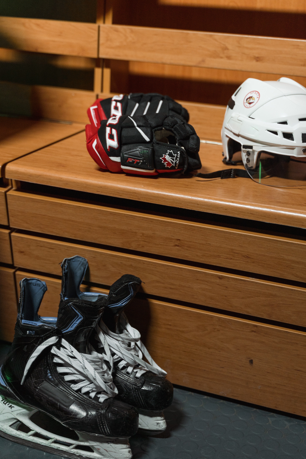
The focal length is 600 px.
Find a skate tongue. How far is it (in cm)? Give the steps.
Location: (119, 299)
Edge pixels: (107, 326), (131, 274)
Size in pixels = √((131 - 107)² + (326 - 274)²) = 57 px
Real size ≈ 11.6 cm
Depth = focal length × real size / size in pixels = 600 × 11.6 / 57 = 122.1 cm
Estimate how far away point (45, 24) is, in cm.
161.2
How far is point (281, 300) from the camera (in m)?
1.208
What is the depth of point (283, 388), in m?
1.270
